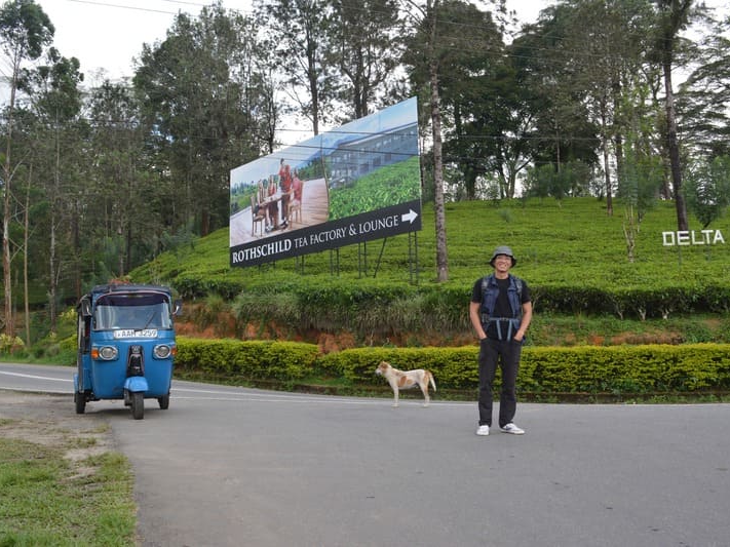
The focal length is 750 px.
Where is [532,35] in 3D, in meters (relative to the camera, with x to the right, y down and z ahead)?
(11.88, -16.91, 53.32)

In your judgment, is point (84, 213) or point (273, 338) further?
point (84, 213)

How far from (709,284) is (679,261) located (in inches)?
285

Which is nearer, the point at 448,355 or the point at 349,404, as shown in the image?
the point at 349,404

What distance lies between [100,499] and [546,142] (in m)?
55.5

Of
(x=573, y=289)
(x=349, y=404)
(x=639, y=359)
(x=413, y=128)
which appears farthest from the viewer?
(x=413, y=128)

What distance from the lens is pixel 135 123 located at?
57545 mm

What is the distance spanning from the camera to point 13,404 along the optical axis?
1533 cm

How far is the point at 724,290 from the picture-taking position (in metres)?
18.9

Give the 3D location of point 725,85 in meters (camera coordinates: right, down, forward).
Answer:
(24.73, -12.90, 51.37)

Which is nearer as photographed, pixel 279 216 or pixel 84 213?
pixel 279 216

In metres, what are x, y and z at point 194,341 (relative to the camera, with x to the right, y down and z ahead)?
(-5.66, 2.25, 25.09)

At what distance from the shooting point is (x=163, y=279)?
124 ft

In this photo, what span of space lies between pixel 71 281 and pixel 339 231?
3581cm

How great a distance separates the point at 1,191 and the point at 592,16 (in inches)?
1515

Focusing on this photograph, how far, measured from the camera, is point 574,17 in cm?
4023

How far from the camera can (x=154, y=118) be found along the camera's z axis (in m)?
60.6

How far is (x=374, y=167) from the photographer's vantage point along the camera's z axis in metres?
25.1

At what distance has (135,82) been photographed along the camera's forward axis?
201 feet

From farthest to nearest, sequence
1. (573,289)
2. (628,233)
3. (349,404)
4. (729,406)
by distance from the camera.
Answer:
(628,233) → (573,289) → (349,404) → (729,406)

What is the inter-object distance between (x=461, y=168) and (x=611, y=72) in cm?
2309

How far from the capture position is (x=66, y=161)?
48.8 metres

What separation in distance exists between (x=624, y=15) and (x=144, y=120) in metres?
37.6
